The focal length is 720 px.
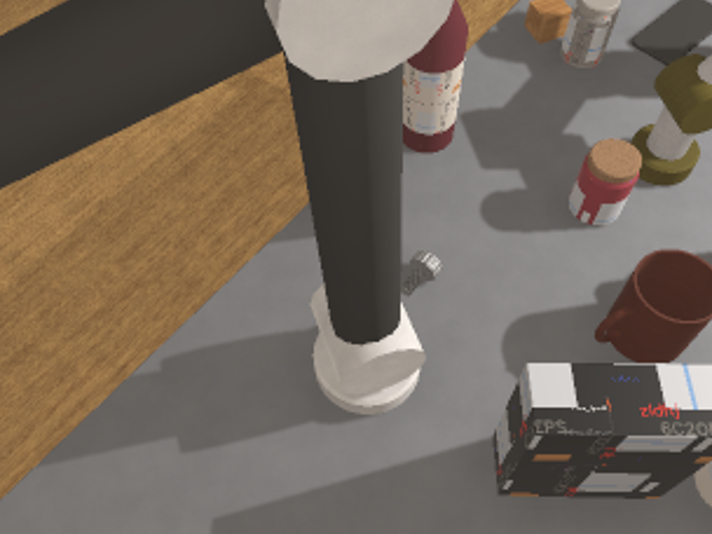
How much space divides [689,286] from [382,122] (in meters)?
0.533

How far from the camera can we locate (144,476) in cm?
78.5

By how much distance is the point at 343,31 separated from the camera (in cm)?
35.3

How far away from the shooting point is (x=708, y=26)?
44.03 inches

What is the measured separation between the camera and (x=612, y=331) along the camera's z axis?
839 millimetres

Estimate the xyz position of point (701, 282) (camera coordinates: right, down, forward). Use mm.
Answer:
(373, 16, 810)

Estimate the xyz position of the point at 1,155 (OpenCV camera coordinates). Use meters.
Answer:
(-0.189, -0.059, 0.371)

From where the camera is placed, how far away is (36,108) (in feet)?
1.176

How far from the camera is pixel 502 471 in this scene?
0.748m

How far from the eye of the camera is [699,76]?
86.1 centimetres

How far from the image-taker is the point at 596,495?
30.02 inches
